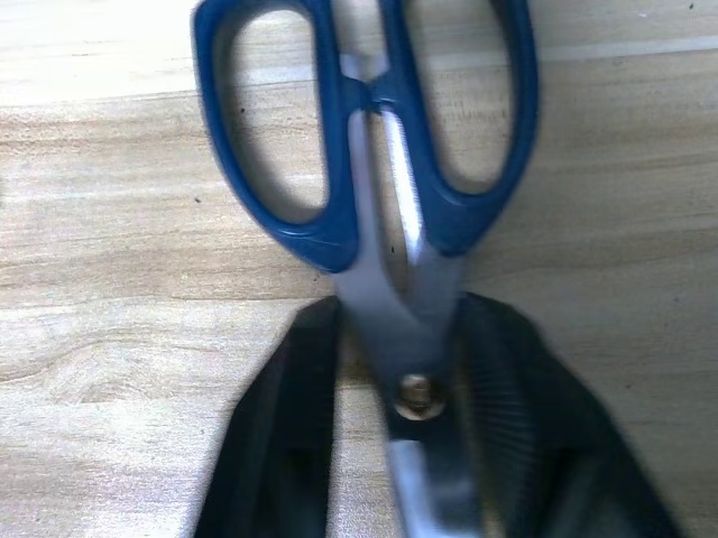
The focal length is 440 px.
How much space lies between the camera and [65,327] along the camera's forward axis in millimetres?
111

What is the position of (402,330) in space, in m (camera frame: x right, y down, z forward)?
(0.010, 0.013, 0.098)

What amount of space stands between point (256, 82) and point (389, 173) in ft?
0.15

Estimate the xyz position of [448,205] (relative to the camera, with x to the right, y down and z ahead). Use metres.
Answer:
(0.021, -0.015, 0.101)

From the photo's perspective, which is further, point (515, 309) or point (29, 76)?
point (29, 76)

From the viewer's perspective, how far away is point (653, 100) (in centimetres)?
10.8

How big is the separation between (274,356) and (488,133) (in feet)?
0.24

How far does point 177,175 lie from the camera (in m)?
0.11

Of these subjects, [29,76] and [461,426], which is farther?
[29,76]

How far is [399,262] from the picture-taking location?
10.3 cm

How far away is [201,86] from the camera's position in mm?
115

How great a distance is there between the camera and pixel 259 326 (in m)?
0.11

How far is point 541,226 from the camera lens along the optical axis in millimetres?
104

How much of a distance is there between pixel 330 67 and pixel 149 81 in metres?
0.05

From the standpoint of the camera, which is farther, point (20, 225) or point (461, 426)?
point (20, 225)

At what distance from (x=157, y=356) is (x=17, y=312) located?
1.55 inches

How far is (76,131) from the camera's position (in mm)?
118
